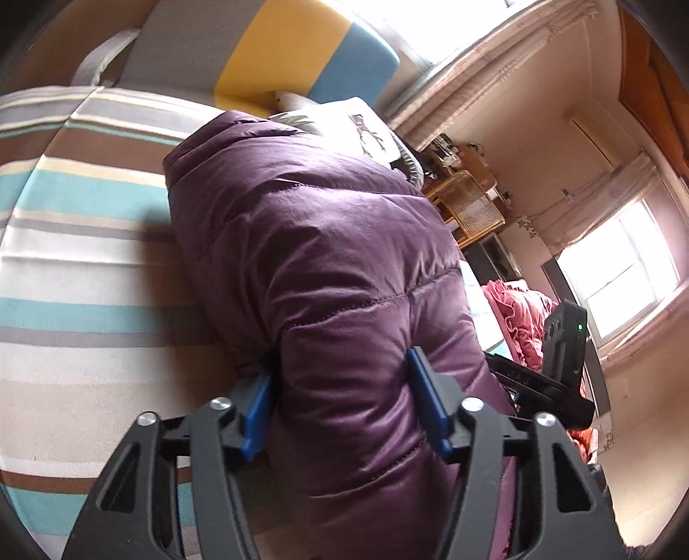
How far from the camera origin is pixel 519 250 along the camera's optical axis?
232.4 cm

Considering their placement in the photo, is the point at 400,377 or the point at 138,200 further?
the point at 138,200

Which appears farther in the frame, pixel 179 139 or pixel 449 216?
pixel 449 216

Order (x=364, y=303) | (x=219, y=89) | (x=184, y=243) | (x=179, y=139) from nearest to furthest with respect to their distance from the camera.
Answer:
(x=364, y=303) < (x=184, y=243) < (x=179, y=139) < (x=219, y=89)

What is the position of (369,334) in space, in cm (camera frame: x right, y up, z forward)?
(0.9, -1.7, 9.3)

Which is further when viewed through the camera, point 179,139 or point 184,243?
point 179,139

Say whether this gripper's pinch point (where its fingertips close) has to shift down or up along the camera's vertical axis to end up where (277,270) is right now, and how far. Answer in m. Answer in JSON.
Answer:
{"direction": "up", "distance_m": 0.041}

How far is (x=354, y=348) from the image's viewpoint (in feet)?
0.290

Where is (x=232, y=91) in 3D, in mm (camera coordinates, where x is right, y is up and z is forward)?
(-403, 712, 704)

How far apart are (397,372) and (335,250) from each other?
52mm

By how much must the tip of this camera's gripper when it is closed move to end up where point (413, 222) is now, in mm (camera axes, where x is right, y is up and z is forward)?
(38, 70, 5)

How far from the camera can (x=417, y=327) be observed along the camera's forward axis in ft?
0.388

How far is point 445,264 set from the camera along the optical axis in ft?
0.477

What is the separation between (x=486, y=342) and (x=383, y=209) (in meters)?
0.423

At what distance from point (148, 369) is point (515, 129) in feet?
9.542

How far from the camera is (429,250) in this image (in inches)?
5.31

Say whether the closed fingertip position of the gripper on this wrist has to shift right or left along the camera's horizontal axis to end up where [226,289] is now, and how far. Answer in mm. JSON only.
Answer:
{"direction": "left", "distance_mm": 49}

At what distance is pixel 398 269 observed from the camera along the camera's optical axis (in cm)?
11.5

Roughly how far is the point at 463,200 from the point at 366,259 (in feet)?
5.380

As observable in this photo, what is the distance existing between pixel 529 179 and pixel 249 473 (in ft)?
10.432

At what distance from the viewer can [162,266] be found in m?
0.131

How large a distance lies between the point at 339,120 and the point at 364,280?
0.778 meters

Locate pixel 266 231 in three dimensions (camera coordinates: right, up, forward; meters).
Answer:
(-0.029, 0.021, 0.095)

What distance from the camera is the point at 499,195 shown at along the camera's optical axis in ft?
6.924

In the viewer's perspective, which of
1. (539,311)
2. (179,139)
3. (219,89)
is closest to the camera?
(179,139)

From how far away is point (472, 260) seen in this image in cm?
238.7

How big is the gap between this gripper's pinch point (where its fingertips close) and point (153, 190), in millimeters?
175
